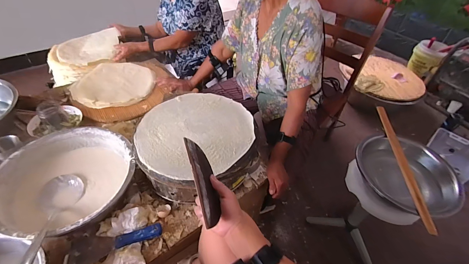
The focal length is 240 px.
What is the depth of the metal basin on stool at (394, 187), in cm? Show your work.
Opposite edges: (357, 145), (462, 206)
Actual size parallel to the image plane ≈ 41.1 cm
Apparent size = √((462 − 357)² + (206 − 145)²) = 121 px
Depth = focal length × actual size ÷ apparent size = 240 × 41.1 ÷ 121 = 81.5 cm
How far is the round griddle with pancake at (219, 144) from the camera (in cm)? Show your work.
Opposite edges: (134, 147), (257, 147)
Actual size parallel to the image plane ≈ 40.1 cm
Apparent size = 257 − 134 = 123 px
Depth = focal length × actual size ÷ apparent size = 240 × 40.1 ÷ 123 = 78.2 cm
